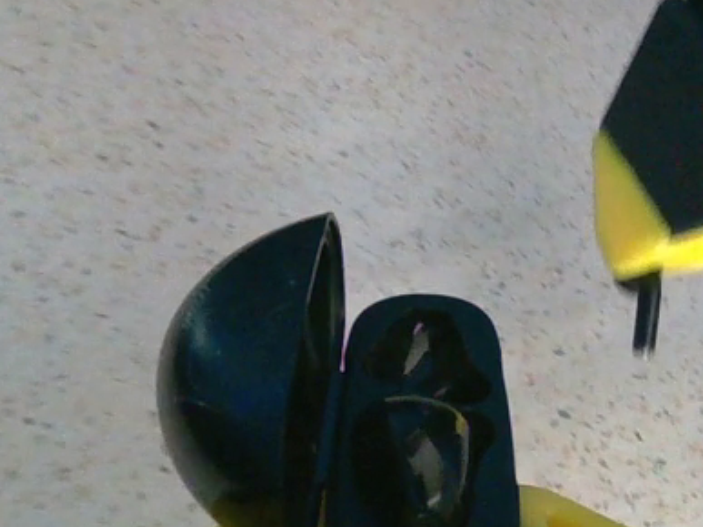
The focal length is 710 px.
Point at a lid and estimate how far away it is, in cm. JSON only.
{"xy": [251, 360], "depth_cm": 6.7}
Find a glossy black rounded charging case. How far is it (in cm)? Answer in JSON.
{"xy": [396, 437], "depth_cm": 6.8}
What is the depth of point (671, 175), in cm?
15.9
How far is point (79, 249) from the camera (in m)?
0.250
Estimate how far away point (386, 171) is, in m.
0.310
